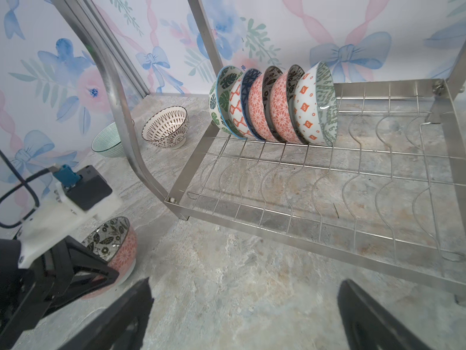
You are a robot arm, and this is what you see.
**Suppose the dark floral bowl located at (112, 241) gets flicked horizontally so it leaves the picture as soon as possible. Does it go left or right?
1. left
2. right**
1. left

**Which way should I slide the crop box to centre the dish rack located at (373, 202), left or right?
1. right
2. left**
1. right

